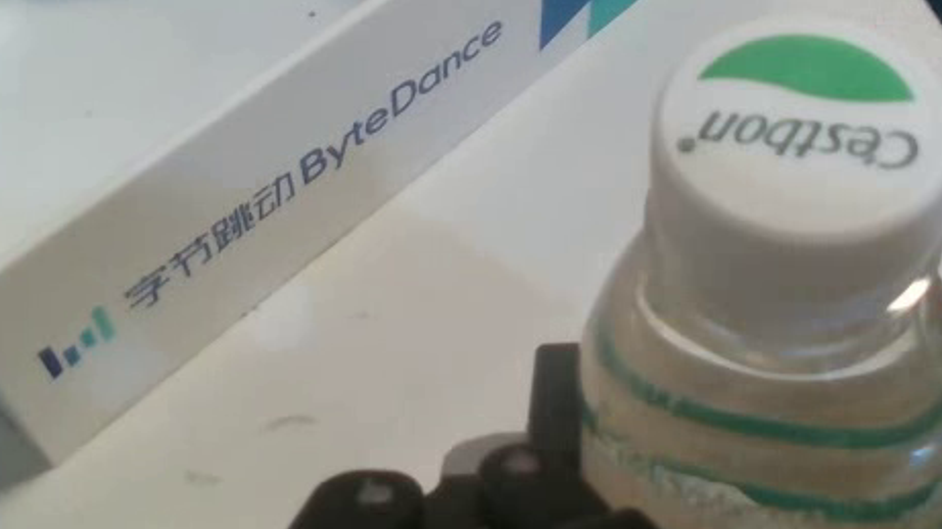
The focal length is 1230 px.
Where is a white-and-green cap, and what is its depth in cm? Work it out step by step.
Pixel: (806, 137)
Edges: (788, 335), (816, 18)
Span in the image = √((816 − 788)² + (335 − 18)²) = 318 px
Real span ≈ 3.9 cm
Depth = focal length × real span / span in the image = 1230 × 3.9 / 318 = 15.1 cm
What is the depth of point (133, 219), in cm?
27.6
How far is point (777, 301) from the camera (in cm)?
13.8
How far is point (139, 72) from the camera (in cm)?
38.6
